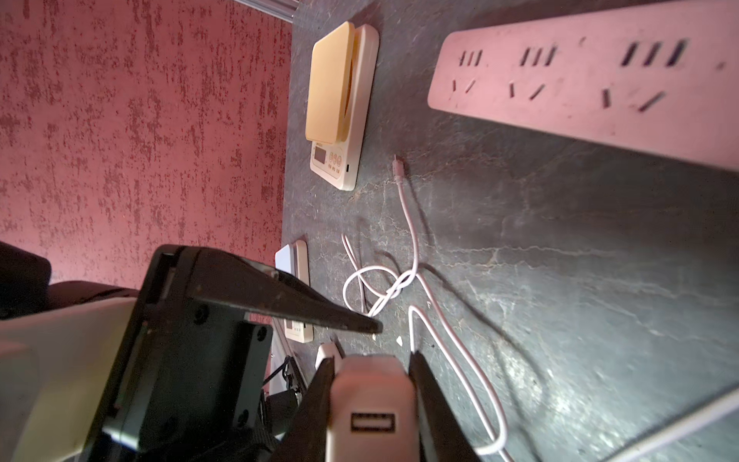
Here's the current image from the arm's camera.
### Say the depth of the point at <383, 293>. [cm] Roughly is fine. Just the number.
28

### depth check: the point at <402, 80> vs the point at <361, 290>, which is farther
point at <361, 290>

### Tell me: the point at <363, 358> or the point at <106, 261>, which is nearer the camera?
point at <363, 358>

